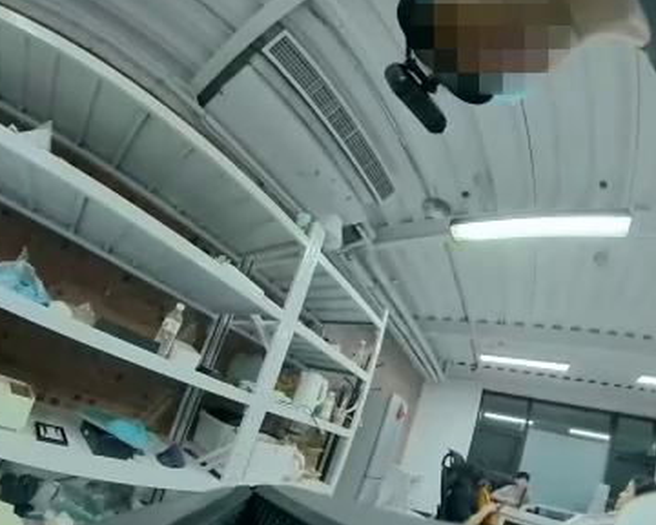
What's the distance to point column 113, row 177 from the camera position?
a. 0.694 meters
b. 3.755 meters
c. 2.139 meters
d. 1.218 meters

d

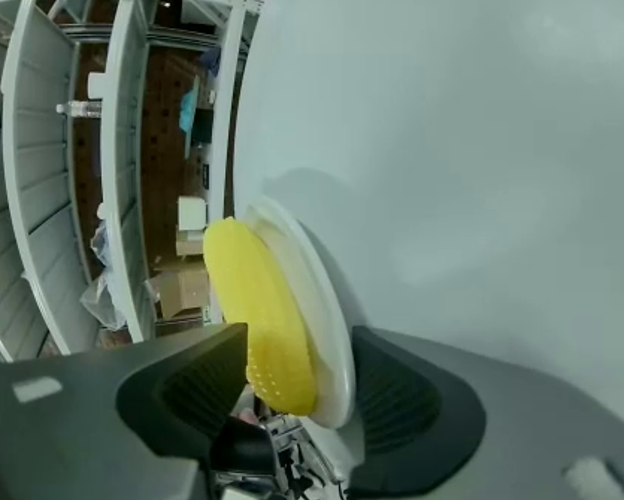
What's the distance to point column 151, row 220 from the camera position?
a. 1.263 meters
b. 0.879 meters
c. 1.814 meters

a

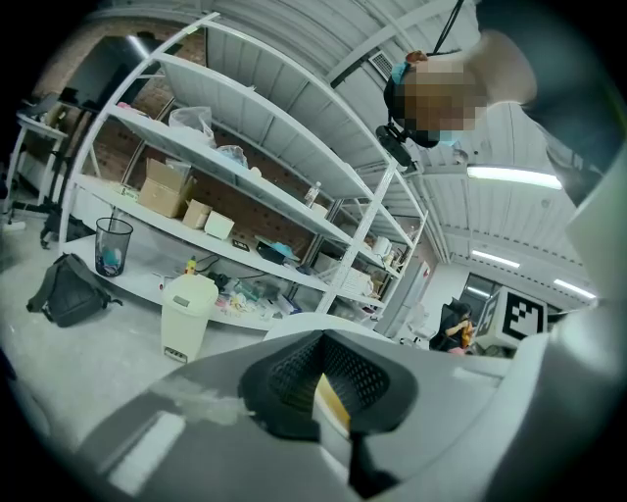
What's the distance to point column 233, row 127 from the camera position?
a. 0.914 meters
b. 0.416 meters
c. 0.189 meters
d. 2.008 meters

a

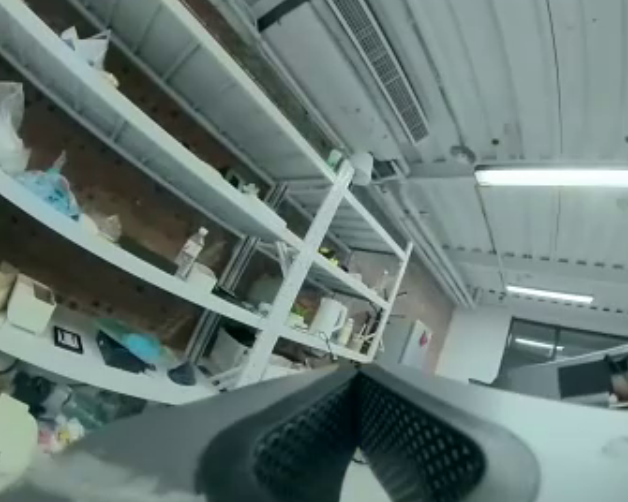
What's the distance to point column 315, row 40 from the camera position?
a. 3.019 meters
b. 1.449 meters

b

